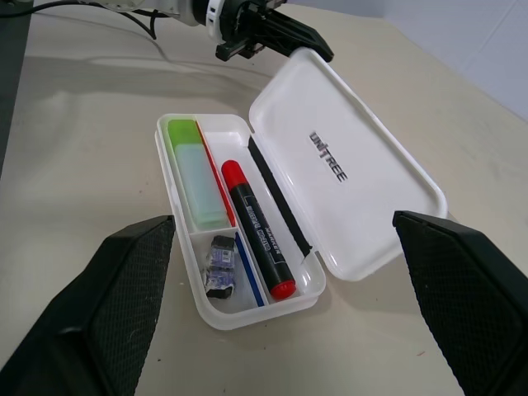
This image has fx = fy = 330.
Query: how wide would u say the red marker located at 279,280 is
Result: around 1.7 cm
Query: Does a 6 cm opening suffice to grasp the pale green marker located at 204,198 across its width?
Result: yes
Query: What's the range from the camera to the pale green marker located at 204,198?
Result: around 25.0 cm
Query: Tell me how far it is between the red marker located at 279,280 and the pale green marker located at 204,198.
Result: around 8.4 cm
Query: From the camera, how far is the red marker located at 279,280?
Result: around 21.8 cm
